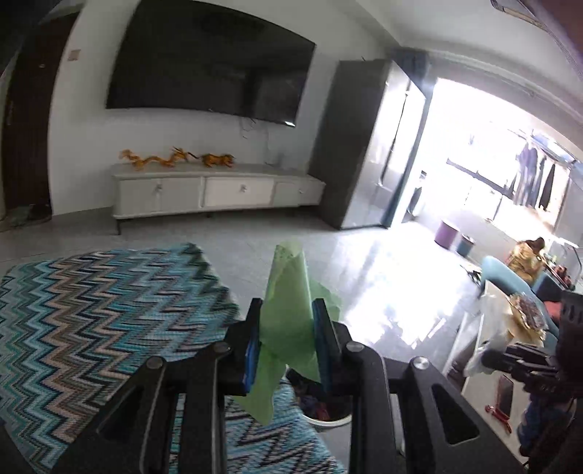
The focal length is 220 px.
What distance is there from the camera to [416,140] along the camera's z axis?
2111 mm

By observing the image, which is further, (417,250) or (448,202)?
(448,202)

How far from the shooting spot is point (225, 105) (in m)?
1.379

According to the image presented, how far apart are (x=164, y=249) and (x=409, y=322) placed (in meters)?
1.338

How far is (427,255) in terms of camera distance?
7.347ft

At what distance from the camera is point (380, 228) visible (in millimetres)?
2543

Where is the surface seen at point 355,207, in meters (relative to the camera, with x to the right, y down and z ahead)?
(0.644, -0.367, 2.058)

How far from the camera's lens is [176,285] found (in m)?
0.376

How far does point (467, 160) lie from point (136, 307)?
4.332 meters

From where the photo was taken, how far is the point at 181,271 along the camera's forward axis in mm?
411

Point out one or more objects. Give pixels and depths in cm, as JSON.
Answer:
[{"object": "rug", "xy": [109, 310], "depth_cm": 27.3}, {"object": "green wrapper", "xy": [291, 313], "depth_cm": 10.7}, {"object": "bin", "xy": [328, 408], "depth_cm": 54.8}]

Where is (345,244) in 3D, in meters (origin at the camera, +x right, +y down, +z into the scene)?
(0.490, -0.007, 1.882)

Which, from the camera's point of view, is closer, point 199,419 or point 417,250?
point 199,419

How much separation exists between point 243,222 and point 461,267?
2.740 metres

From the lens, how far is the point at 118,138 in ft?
3.435

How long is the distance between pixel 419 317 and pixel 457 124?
335.4 centimetres

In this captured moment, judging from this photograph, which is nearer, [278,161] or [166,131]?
[166,131]

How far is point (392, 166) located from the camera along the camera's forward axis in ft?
6.862
